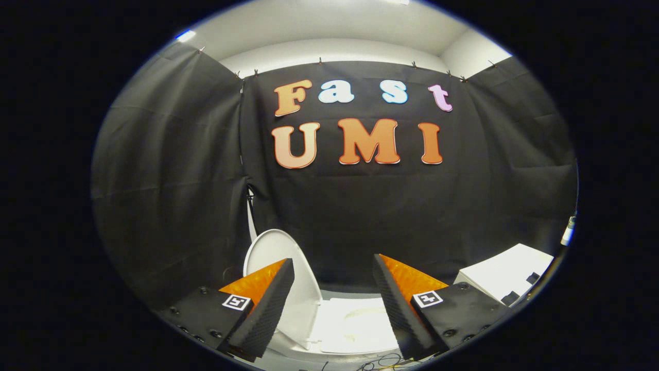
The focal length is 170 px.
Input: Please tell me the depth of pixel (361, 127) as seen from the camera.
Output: 102.1 centimeters
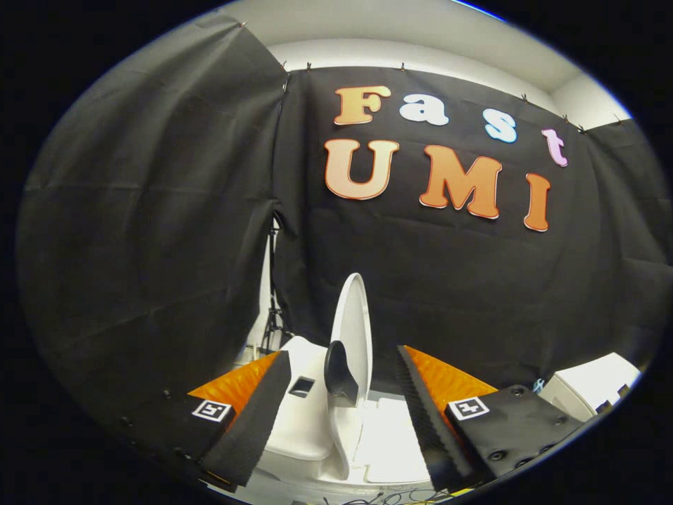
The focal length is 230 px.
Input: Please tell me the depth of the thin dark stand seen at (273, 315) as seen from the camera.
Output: 148.4 centimeters
